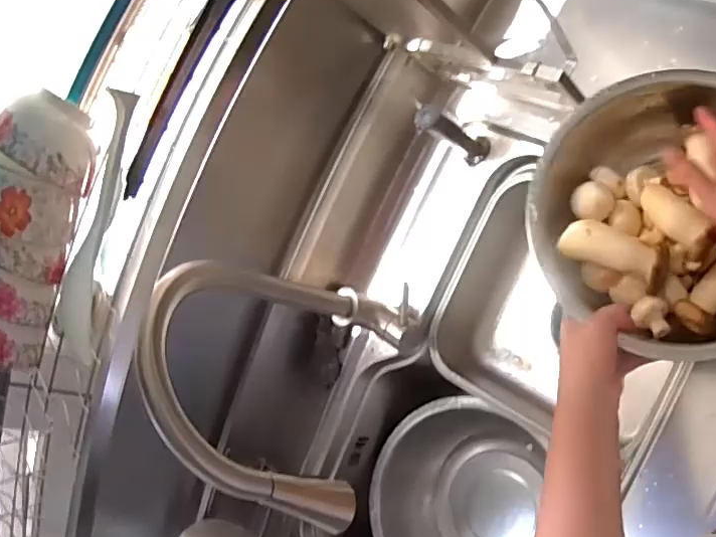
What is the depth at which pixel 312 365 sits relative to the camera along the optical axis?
87.2cm

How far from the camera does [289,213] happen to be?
0.798 m

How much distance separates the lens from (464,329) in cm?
84.3

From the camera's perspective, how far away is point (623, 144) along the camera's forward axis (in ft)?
1.875

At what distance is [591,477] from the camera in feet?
1.419

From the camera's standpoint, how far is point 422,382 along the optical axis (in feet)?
3.153

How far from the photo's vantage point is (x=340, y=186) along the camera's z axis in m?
0.797

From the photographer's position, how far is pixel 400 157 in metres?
0.879

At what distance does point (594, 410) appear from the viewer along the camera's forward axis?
44.4 cm

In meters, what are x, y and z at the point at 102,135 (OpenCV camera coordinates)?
(-0.225, -0.109, 0.490)

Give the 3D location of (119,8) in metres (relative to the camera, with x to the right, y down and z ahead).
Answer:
(-0.245, -0.238, 0.525)

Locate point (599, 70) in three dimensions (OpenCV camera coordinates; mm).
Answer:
(284, -248, 689)
